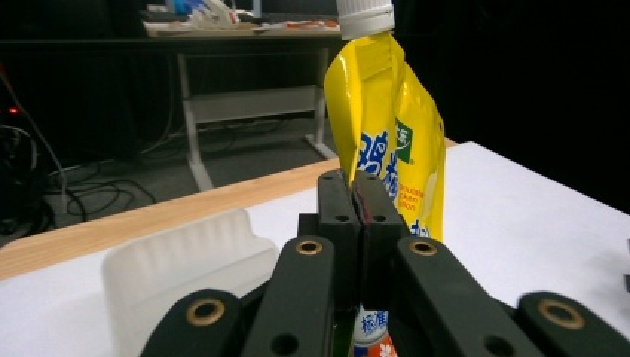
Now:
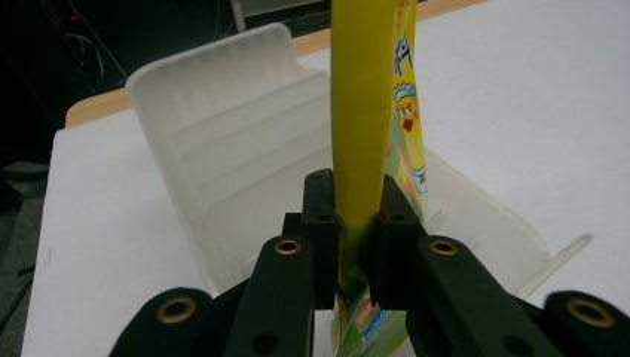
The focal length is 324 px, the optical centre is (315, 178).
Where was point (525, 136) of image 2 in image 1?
hidden
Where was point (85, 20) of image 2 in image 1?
[27, 113]
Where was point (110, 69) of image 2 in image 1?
[44, 161]
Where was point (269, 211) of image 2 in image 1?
out of view
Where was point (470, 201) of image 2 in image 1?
out of view
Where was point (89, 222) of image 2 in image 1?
out of view
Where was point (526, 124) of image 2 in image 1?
hidden
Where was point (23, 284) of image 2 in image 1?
out of view
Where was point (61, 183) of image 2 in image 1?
out of view
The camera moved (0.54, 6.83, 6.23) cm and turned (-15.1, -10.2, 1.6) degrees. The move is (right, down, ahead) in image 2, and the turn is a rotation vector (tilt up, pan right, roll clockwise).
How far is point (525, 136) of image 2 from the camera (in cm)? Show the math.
Same point in image 1: hidden, so can't triangulate
Depth ≈ 27.4 cm
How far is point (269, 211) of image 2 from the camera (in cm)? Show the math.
Same point in image 1: out of view, so can't triangulate
Depth ≈ 23.8 cm
